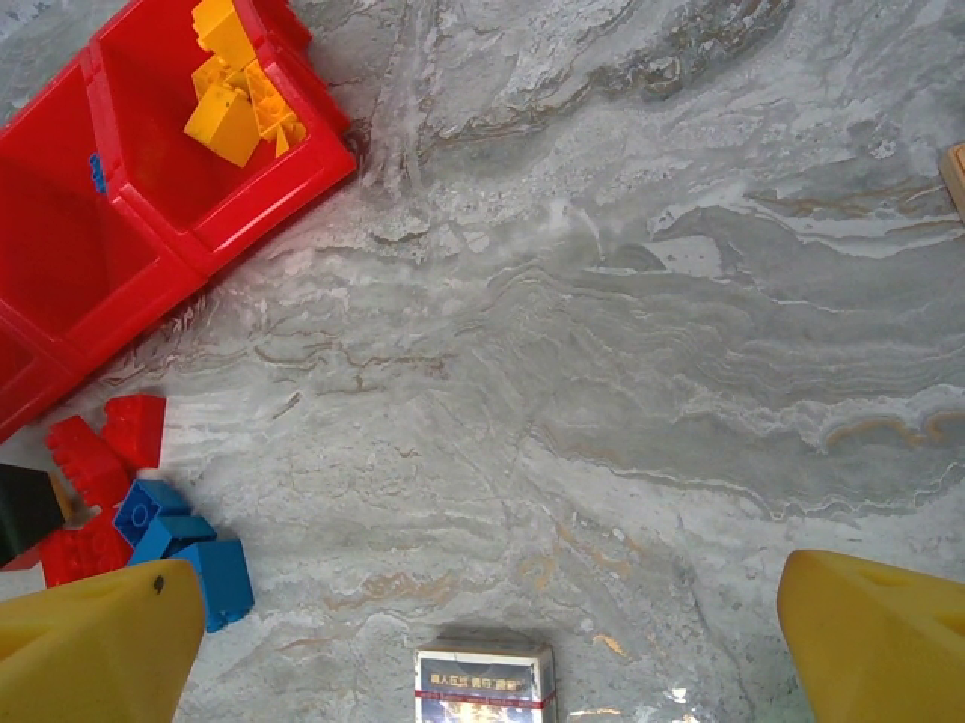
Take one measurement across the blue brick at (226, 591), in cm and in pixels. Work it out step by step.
True span ~ 4.6 cm
Endpoints: (203, 543), (239, 619)
Apparent span = sqrt((239 - 203)**2 + (619 - 543)**2) = 84 px
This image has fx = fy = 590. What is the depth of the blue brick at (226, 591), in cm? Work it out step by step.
Distance = focal length * true span / apparent span = 590 * 4.6 / 84 = 32.3 cm
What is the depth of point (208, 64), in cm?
41.3
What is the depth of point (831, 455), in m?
0.229
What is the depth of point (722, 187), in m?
0.269
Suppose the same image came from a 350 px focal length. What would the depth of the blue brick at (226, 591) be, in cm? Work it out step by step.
Distance = focal length * true span / apparent span = 350 * 4.6 / 84 = 19.2 cm
